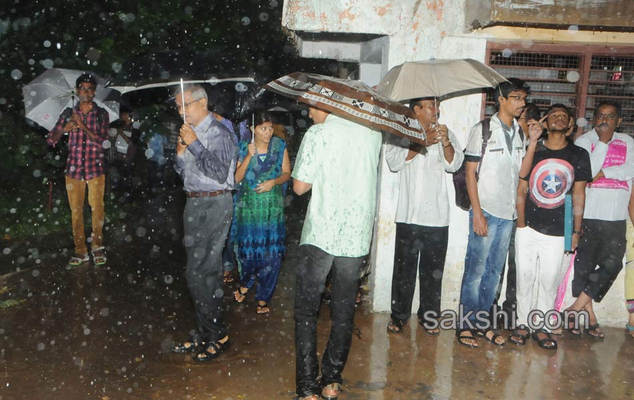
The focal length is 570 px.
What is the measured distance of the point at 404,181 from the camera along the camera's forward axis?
18.7 ft

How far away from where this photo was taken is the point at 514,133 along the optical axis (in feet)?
18.2

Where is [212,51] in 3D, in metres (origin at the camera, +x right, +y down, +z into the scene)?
(-0.93, -1.33, 5.13)

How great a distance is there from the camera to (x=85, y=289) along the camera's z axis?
6.70 meters

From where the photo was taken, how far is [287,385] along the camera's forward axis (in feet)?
14.8

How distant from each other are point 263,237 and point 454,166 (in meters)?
2.09

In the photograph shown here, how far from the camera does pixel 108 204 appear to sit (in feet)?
40.1

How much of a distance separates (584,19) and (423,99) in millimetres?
1717

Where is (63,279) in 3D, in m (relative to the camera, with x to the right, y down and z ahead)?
(-3.12, 0.97, 7.06)

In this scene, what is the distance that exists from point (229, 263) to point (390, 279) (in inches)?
78.9

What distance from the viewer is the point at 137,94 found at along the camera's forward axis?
5.58 meters

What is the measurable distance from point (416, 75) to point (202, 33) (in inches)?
299

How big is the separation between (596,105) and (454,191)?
73.7 inches

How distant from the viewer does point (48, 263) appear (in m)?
7.86

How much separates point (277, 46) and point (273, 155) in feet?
36.5

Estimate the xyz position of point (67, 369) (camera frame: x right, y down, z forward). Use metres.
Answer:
(-2.04, 1.38, 4.68)

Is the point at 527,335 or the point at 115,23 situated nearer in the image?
the point at 527,335

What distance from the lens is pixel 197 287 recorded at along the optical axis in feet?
16.0

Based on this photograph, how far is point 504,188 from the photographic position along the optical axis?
5477mm

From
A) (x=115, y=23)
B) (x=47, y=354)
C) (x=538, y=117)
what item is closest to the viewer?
(x=47, y=354)

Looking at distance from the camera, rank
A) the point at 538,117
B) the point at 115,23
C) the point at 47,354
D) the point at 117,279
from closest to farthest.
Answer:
the point at 47,354 < the point at 538,117 < the point at 117,279 < the point at 115,23

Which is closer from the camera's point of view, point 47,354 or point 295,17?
point 47,354
